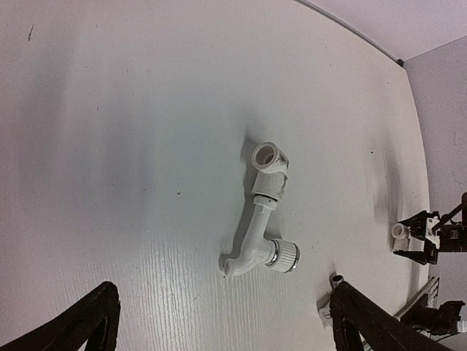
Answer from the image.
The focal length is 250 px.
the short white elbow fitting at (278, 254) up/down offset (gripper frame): 11 centimetres down
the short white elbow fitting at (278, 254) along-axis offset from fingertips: 14 centimetres
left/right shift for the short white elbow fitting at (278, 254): 6 centimetres right
